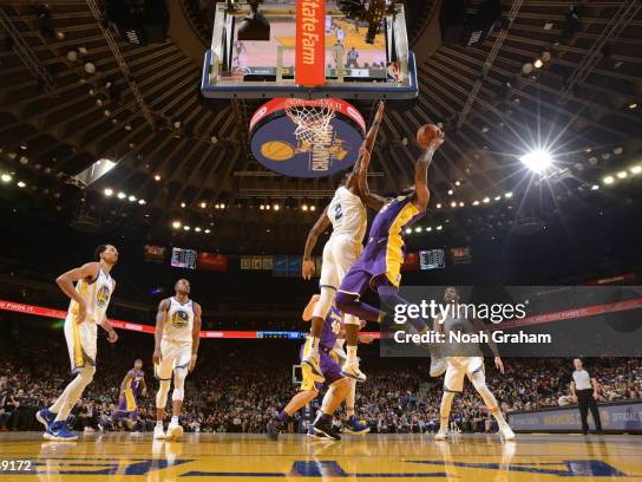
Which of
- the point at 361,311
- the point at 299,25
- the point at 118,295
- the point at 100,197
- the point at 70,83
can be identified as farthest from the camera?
the point at 118,295

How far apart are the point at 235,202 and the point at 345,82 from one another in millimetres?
16407

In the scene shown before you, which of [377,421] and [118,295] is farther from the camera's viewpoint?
[118,295]

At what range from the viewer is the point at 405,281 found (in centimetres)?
2990

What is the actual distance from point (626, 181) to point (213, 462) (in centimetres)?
1920

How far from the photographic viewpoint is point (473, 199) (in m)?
20.8

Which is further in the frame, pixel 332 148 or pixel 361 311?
pixel 332 148

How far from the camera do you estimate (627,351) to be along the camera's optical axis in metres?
21.9

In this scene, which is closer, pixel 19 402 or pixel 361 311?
pixel 361 311

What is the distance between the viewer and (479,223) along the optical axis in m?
22.1

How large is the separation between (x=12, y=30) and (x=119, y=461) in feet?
37.5

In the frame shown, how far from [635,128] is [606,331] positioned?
11740mm

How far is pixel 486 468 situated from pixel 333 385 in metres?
2.78

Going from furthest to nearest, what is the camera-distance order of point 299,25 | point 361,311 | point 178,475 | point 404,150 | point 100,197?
point 100,197, point 404,150, point 299,25, point 361,311, point 178,475

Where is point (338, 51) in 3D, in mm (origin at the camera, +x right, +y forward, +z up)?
(246, 6960, 2737)

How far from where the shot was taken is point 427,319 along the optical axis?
1705cm

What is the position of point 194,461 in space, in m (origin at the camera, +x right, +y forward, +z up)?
(-0.73, 2.74, -1.26)

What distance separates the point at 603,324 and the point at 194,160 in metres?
19.9

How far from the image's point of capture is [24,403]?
14.3 metres

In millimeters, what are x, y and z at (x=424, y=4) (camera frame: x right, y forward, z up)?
(2174, 10176, 4987)

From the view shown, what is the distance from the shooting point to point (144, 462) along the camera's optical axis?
8.48ft

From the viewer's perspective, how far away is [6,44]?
10.9m

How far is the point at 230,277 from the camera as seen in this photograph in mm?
30400
